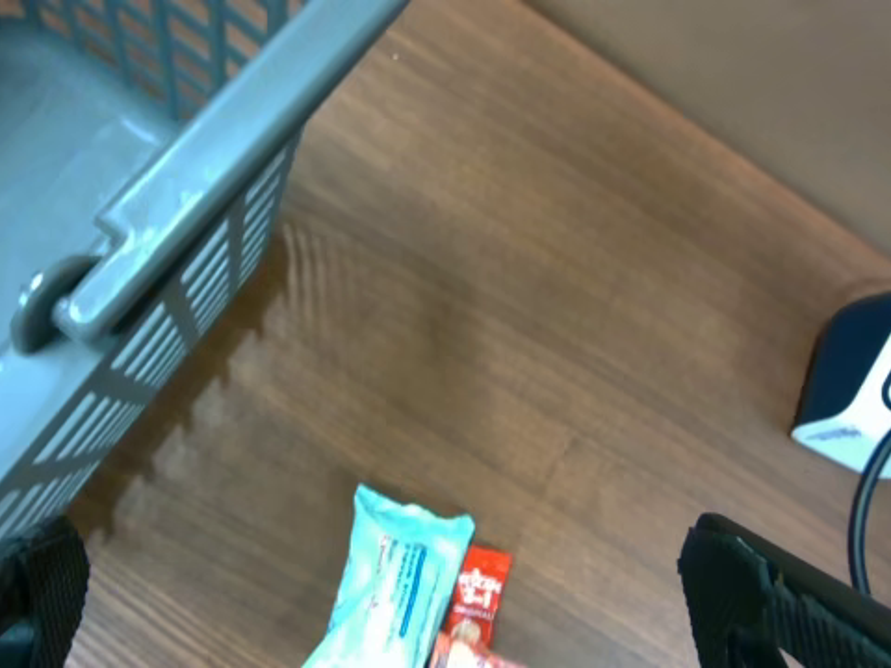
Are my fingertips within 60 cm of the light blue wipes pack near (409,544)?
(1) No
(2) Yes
2
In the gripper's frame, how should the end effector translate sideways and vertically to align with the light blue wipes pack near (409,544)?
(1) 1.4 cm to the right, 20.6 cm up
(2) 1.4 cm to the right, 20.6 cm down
2
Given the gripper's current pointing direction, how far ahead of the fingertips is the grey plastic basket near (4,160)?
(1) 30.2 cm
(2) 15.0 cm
1
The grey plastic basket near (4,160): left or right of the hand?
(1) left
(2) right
1
